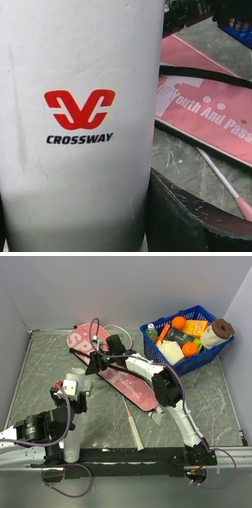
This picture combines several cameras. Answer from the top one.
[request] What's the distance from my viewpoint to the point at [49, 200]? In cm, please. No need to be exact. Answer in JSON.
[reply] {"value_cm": 9}
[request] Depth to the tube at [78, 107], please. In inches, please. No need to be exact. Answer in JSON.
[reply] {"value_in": 3}
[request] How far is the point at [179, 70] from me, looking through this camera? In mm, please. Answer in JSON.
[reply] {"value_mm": 486}
